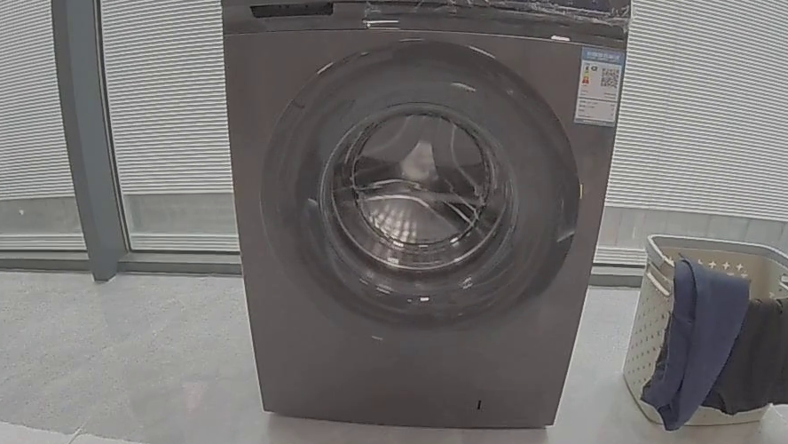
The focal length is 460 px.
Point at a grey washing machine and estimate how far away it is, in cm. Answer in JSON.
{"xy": [421, 101], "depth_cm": 63.4}
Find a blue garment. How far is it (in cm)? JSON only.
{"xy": [711, 300], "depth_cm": 70.9}
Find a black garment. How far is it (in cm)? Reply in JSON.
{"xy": [782, 357], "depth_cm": 73.3}
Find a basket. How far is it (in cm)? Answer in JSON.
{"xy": [769, 272], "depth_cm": 92.6}
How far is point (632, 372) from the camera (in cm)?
100.2
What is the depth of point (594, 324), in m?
1.294
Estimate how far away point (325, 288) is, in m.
0.771
